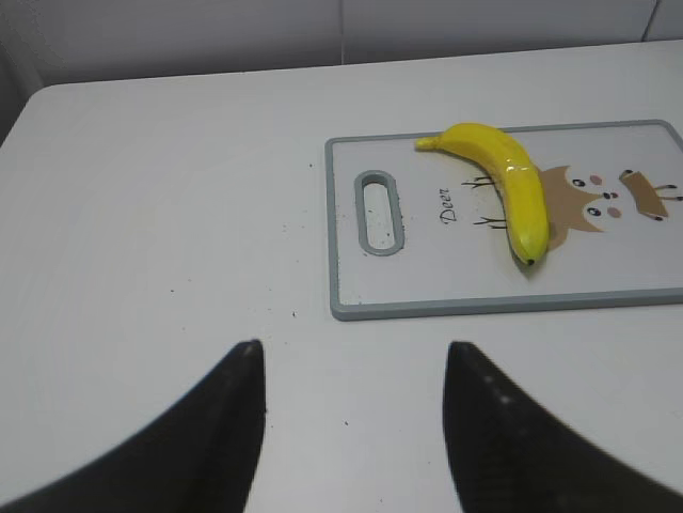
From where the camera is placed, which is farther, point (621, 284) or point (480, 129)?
point (480, 129)

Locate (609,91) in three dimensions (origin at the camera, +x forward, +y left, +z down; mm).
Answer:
(601, -301, -170)

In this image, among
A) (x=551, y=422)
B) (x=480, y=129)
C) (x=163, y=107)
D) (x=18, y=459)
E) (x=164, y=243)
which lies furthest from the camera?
(x=163, y=107)

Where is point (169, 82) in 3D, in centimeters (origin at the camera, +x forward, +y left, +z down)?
(65.0, 21.7, -19.5)

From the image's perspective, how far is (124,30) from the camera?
65.5 centimetres

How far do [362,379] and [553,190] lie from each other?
0.257 meters

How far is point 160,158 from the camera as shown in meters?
0.552

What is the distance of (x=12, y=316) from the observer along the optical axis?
16.66 inches

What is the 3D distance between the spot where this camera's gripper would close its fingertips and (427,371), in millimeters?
272

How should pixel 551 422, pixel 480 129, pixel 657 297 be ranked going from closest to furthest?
pixel 551 422 < pixel 657 297 < pixel 480 129

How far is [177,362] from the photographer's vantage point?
1.280 ft

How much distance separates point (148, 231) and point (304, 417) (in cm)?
23.4

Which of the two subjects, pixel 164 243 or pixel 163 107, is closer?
pixel 164 243

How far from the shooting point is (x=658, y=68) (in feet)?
2.062

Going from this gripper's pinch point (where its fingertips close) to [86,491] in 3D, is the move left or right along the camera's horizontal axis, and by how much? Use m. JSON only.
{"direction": "left", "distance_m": 0.034}

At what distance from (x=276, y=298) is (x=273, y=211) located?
10.2 cm

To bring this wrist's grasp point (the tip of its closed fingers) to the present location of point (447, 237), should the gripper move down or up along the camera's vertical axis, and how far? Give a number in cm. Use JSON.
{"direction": "up", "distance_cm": 3.5}

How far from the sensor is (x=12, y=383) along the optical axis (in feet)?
1.259

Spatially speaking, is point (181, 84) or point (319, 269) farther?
point (181, 84)

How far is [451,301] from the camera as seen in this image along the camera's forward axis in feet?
1.348

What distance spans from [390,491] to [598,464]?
28.3 centimetres

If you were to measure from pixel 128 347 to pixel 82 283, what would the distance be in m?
0.084

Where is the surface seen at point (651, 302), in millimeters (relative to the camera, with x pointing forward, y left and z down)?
(410, -238, 48)

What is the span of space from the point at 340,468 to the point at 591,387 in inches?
7.17

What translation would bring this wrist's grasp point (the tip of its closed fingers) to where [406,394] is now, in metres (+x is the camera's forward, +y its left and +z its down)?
(0.248, -0.040, 0.075)

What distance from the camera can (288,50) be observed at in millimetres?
679

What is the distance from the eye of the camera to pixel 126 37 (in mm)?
662
